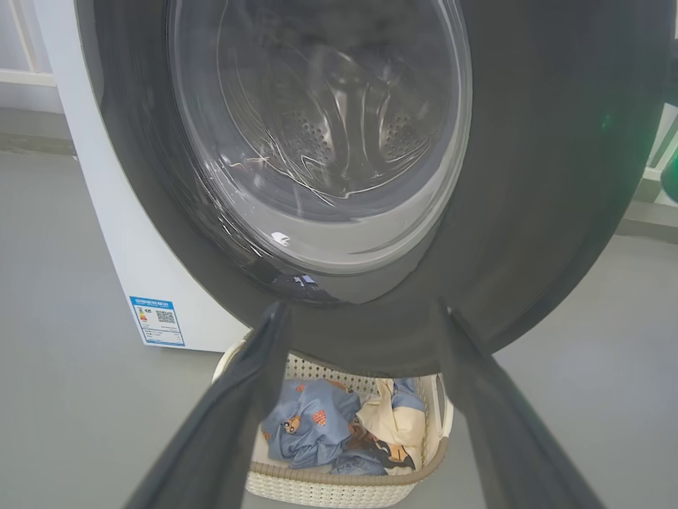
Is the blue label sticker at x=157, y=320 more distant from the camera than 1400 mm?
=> No
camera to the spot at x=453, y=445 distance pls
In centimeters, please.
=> 52.6 cm
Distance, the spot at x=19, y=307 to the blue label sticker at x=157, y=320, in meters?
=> 0.324 m
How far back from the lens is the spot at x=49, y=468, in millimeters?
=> 466 mm
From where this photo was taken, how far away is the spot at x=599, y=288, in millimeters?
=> 907 mm
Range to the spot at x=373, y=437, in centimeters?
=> 44.7 cm
